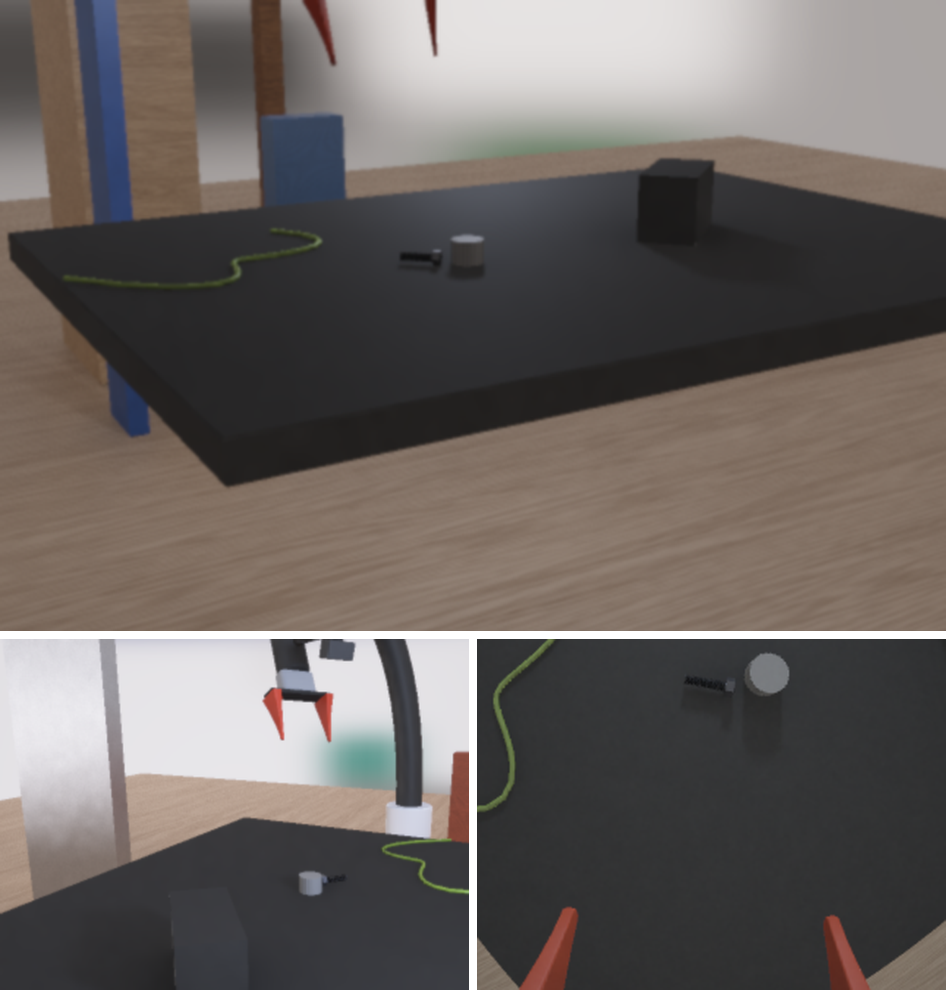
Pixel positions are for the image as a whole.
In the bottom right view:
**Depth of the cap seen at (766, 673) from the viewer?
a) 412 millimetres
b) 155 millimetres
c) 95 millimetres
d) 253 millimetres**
d

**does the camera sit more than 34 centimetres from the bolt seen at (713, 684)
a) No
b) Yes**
a

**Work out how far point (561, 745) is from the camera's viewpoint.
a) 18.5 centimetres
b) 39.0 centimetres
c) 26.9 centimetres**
c

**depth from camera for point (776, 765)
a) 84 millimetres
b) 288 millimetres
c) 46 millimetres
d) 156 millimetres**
b

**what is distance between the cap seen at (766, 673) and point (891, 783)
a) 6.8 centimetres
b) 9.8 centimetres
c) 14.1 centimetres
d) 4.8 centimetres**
c

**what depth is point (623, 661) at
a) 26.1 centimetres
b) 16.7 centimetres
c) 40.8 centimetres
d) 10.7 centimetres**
a

